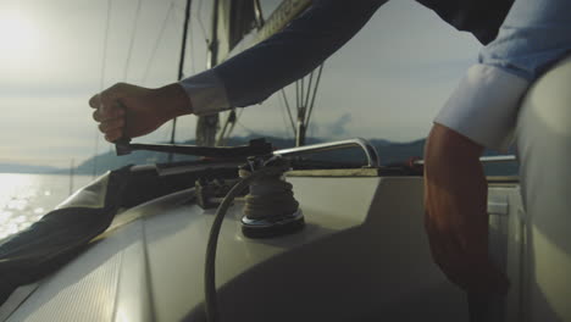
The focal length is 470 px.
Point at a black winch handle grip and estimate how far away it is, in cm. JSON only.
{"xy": [125, 139], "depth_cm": 91.2}
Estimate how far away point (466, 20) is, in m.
0.973
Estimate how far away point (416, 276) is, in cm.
105.3
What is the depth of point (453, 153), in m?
0.726
